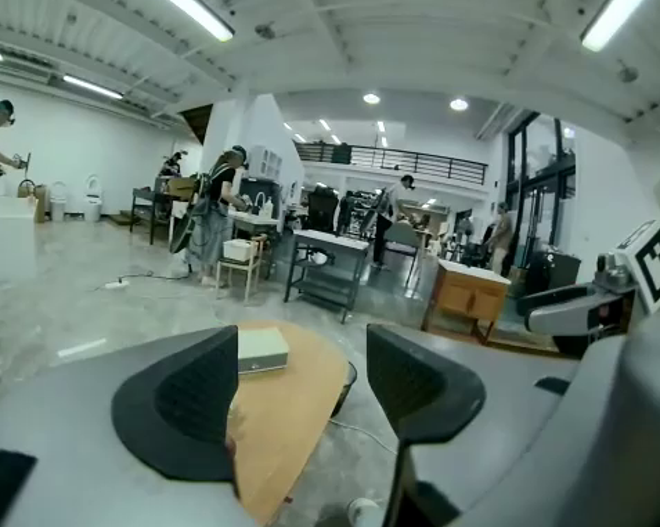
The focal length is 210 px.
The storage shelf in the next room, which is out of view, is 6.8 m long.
I'd like the distance from the camera to the spot at pixel (190, 127). Answer in a sentence.
From the lens, the spot at pixel (190, 127) is about 3.31 meters away.
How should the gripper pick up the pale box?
Line the jaws up with two opposite sides of the box, close them gently, and lift it straight up.
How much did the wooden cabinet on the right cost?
I can't tell what the cabinet cost from a photo.
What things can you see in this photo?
I can see gripper jaws, a wooden tabletop with a pale box on it, several people, desks, a wooden cabinet, toilets, a railing and ceiling lights.
what is distance of the table @ (287, 411) to the camera
Answer in a sentence.
In this image, the depth of the table @ (287, 411) is roughly 0.54 meters.
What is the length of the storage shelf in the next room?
The storage shelf in the next room is 6.8 m long.
From where the camera stands, is the spot at pixel (154, 267) or the spot at pixel (399, 213) closer? Answer in a sentence.
Looking at the spot at pixel (154, 267) and the spot at pixel (399, 213), what sits nearer the lens is the spot at pixel (154, 267).
